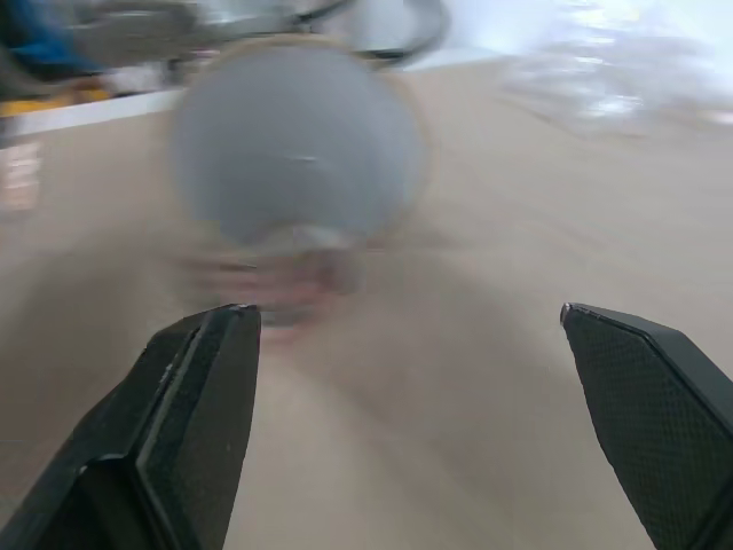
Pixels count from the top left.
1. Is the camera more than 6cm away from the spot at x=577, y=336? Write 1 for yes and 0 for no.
1
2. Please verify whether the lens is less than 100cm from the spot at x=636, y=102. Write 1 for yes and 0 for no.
1
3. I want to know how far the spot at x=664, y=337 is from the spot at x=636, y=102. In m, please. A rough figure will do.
0.49m
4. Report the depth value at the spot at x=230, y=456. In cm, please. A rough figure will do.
7cm
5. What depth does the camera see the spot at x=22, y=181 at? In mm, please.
415mm
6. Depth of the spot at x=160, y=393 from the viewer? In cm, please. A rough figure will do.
6cm
